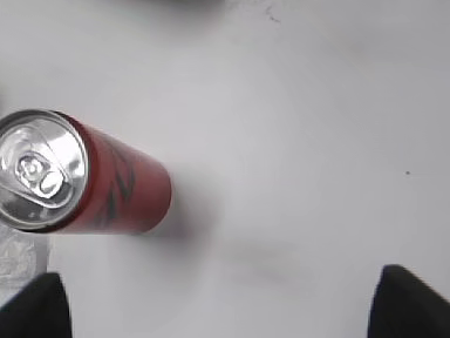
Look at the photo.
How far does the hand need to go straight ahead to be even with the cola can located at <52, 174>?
~5.4 in

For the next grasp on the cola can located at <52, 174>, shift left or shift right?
left

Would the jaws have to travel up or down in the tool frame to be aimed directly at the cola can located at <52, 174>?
down

